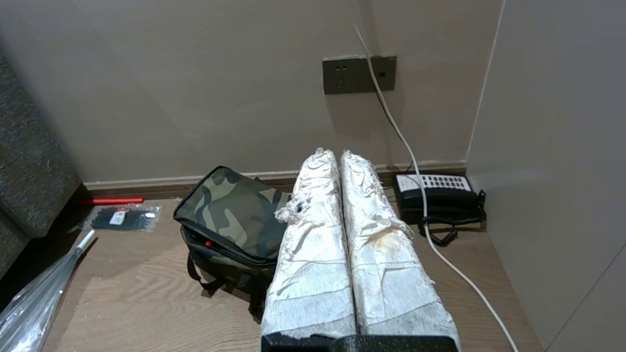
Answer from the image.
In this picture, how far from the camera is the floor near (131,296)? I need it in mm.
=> 874
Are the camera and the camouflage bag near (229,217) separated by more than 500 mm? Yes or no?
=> Yes
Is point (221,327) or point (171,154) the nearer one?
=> point (221,327)
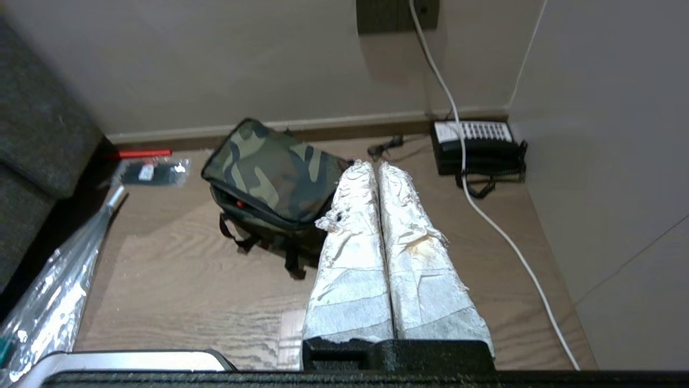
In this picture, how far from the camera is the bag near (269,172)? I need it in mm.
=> 752
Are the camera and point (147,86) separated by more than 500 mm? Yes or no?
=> Yes
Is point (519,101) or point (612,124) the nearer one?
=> point (612,124)
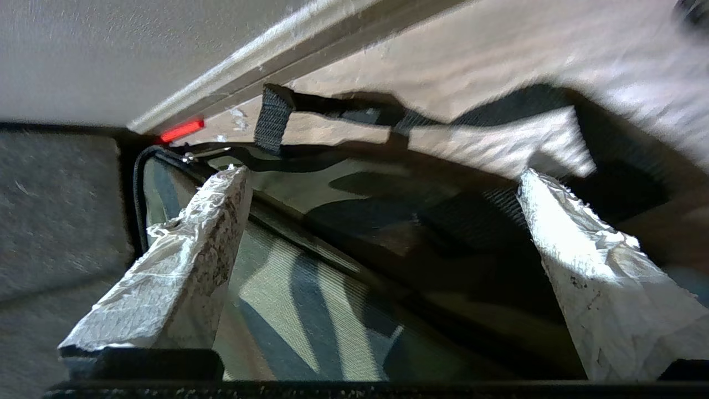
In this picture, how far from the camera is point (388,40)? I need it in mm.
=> 328
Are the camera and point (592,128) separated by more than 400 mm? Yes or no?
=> No
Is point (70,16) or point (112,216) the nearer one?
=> point (70,16)
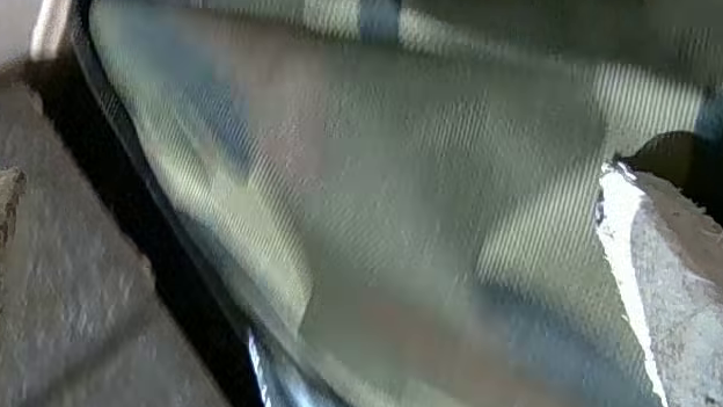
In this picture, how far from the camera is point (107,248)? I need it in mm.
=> 652
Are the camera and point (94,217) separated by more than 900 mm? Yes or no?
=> No
